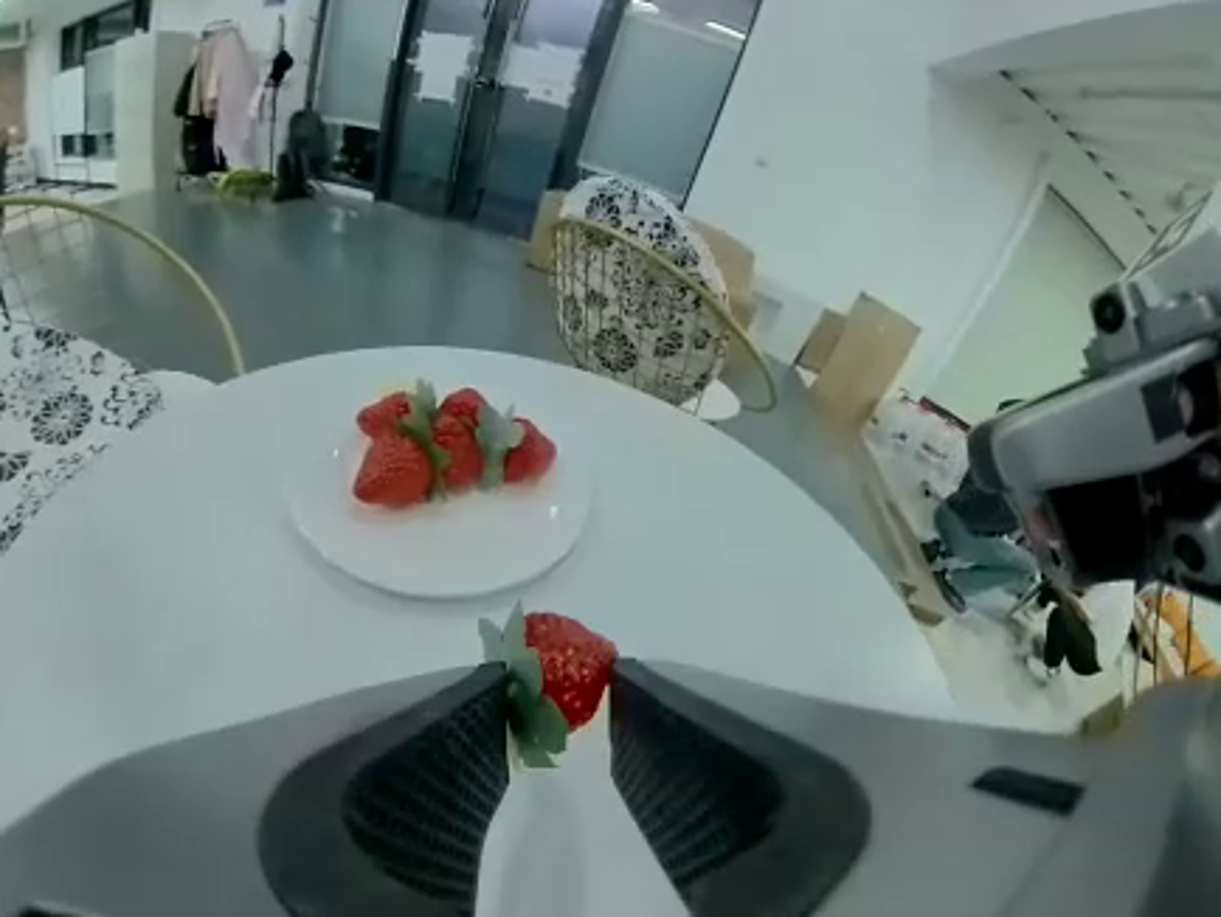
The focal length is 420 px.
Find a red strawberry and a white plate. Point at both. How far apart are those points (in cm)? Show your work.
Red strawberry: pixel (561, 665), depth ≈ 10.3 cm
White plate: pixel (437, 541), depth ≈ 17.7 cm
Gap across the image ≈ 5.4 cm
Depth gap = 17.7 − 10.3 = 7.4 cm
Straight-line distance = √(gap across the image² + depth gap²) = √(5.4² + 7.4²) = 9.2 cm
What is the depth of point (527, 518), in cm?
20.0
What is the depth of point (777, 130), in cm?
221.4
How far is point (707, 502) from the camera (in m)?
0.262
